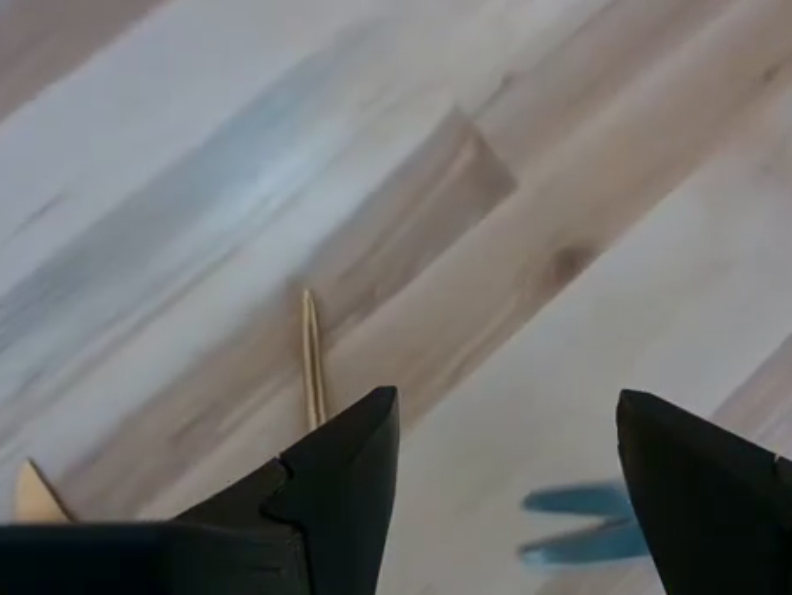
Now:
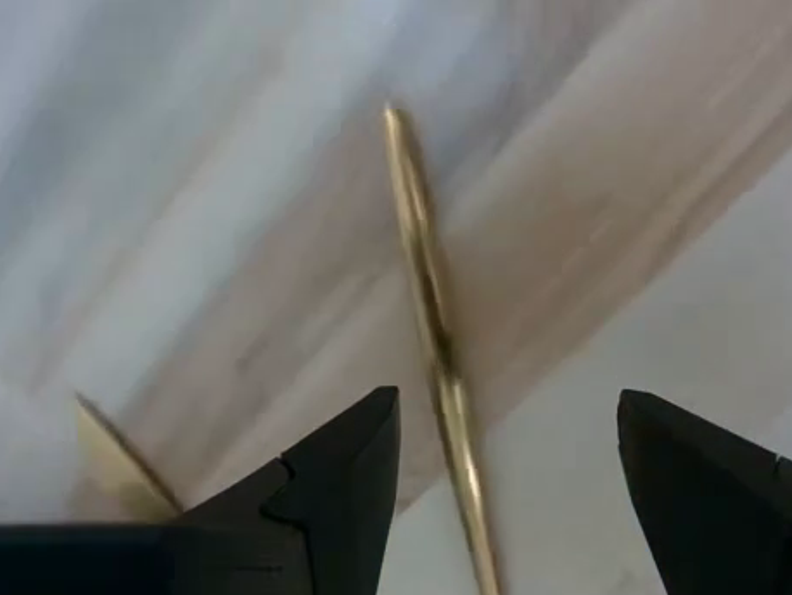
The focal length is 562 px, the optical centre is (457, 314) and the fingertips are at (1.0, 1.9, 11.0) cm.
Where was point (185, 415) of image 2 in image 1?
[118, 475]
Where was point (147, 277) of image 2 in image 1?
[114, 374]
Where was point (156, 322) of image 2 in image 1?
[113, 406]
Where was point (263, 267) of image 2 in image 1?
[205, 373]
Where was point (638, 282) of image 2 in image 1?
[436, 397]
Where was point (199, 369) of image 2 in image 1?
[138, 442]
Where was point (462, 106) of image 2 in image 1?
[346, 293]
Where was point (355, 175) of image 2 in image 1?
[275, 325]
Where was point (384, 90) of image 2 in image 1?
[298, 283]
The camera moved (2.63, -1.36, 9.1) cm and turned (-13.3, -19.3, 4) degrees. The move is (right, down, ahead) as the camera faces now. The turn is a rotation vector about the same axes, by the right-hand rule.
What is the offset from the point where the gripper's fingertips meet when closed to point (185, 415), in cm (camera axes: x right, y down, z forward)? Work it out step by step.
Match in image 1: (118, 475)
Lens distortion: small
Without the rotation = (118, 475) rotated by (13.3, 19.3, -4) degrees = (353, 342)
Shift in x = 353 − 185 = 168 px
Pixels from centre = 353 − 457 = -104 px
Depth = (focal length × move right − pixels from centre × move ahead) / shift = (562 × 2.63 − (-104) × 9.1) / 168 = (1478.06 − (-946.4)) / 168 = 2424.46 / 168 = 14.4 cm
Right of the camera = (x − centre x) × depth / focal length = (185 − 457) × 14.4 / 562 = -7.0 cm
Down from the camera = (y − centre y) × depth / focal length = (415 − 314) × 14.4 / 562 = 2.6 cm
From the fingertips = (right, down, depth) − fingertips = (-7.0, 2.6, 14.4) − (1.0, 1.9, 11.0) = (-8.0, 0.7, 3.4) cm
Between the fingers? no
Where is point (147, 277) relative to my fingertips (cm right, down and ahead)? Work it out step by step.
Match in image 1: (114, 374)
Lens distortion: small
Without the rotation = (114, 374) rotated by (13.3, 19.3, -4) degrees = (337, 257)
Shift in x = 337 − 147 = 190 px
Pixels from centre = 337 − 457 = -120 px
Depth = (focal length × move right − pixels from centre × move ahead) / shift = (562 × 2.63 − (-120) × 9.1) / 190 = (1478.06 − (-1092)) / 190 = 2570.06 / 190 = 13.5 cm
Right of the camera = (x − centre x) × depth / focal length = (147 − 457) × 13.5 / 562 = -7.4 cm
Down from the camera = (y − centre y) × depth / focal length = (277 − 314) × 13.5 / 562 = -0.9 cm
From the fingertips = (right, down, depth) − fingertips = (-7.4, -0.9, 13.5) − (1.0, 1.9, 11.0) = (-8.4, -2.8, 2.5) cm
Between the fingers? no
